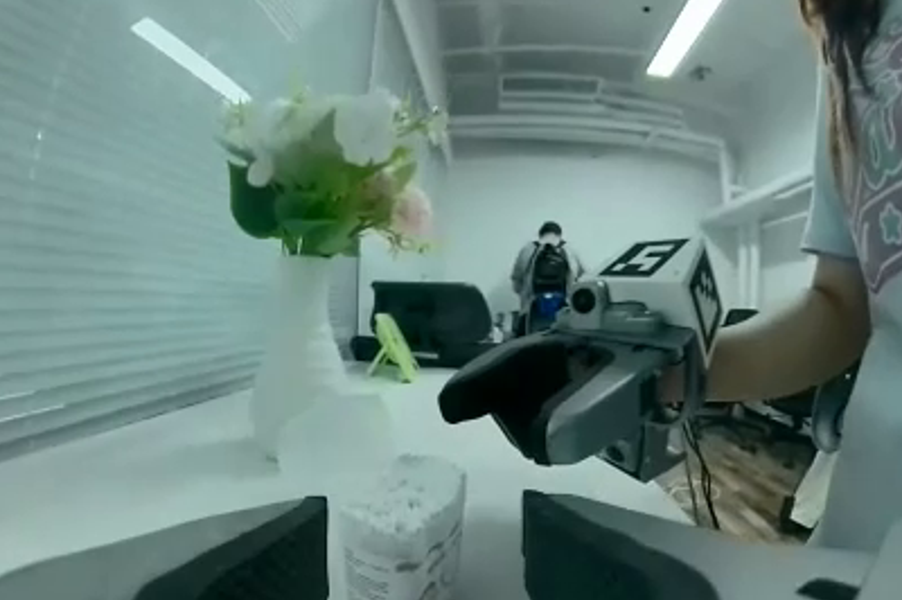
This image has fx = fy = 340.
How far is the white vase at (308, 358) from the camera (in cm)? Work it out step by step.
Real size ≈ 8.1 cm
Endpoints: (264, 350), (344, 365)
Size in the image = √((344 - 264)² + (365 - 350)²) = 81 px
Depth = focal length · real size / size in the image = 340 · 8.1 / 81 = 34.0 cm
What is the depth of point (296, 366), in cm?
32.2
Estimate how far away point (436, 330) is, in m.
0.859
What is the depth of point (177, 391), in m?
0.471
